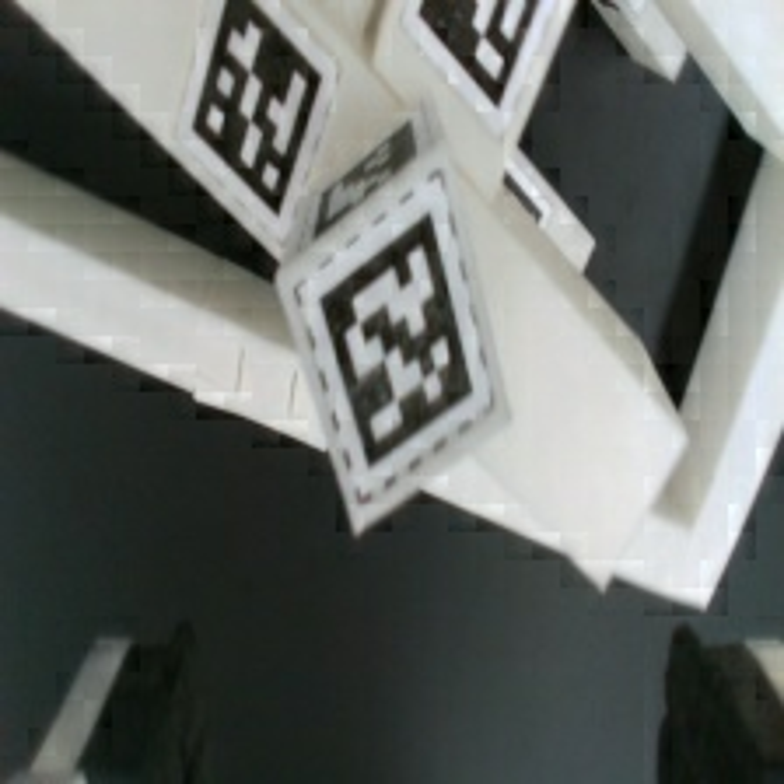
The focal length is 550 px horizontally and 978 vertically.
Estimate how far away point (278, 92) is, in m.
0.114
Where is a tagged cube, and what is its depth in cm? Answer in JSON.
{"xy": [386, 313], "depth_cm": 9.1}
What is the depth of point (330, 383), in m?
0.094
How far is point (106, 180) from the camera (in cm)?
21.7
